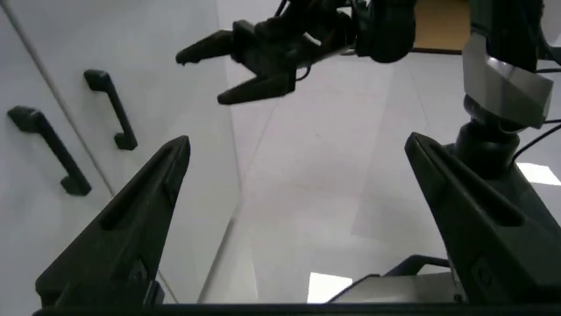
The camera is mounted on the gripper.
Input: Estimate how far from the lens pixel (368, 154) is. Give it in cm. Digits only.
Output: 114.2
Input: farther from camera: pixel (183, 218) or pixel (44, 154)?
Output: pixel (183, 218)
Input: From where the camera is, is pixel (118, 221) the more distant one compared to pixel (31, 260)?
Output: no
Input: What depth does the camera see pixel (394, 24) at? Give it in cm. Digits only.
Output: 33.6
Input: For this image, determine the depth of pixel (482, 209). Give it in cm. Digits only.
Output: 8.5
Input: how far is pixel (368, 154) from pixel (118, 221) in real life
Give it in cm. Digits only.
Output: 113.3
